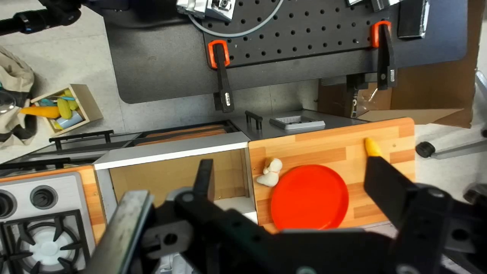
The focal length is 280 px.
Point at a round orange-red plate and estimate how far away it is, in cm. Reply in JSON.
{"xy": [310, 196], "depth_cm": 65.2}
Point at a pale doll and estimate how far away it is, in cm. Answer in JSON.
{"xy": [269, 178], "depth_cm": 61.8}
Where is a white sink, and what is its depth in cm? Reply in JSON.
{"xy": [171, 155], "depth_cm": 63.6}
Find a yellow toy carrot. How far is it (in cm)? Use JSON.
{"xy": [373, 148], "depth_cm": 63.4}
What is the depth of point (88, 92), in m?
1.07
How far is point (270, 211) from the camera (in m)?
0.65
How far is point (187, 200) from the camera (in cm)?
11.3
